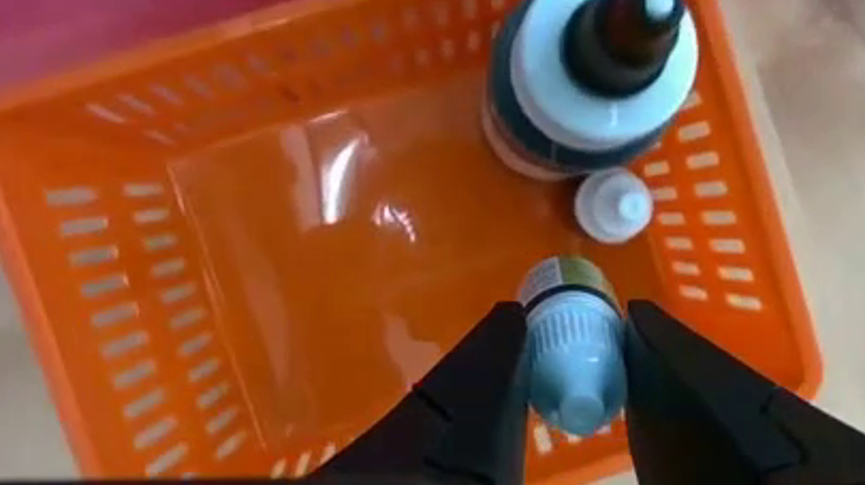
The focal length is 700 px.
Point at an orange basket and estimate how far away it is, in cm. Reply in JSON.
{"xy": [163, 206], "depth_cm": 18.3}
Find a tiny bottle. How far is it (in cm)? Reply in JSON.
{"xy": [569, 353], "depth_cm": 9.6}
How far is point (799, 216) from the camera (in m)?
0.207
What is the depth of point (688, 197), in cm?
17.4
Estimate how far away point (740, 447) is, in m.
0.063
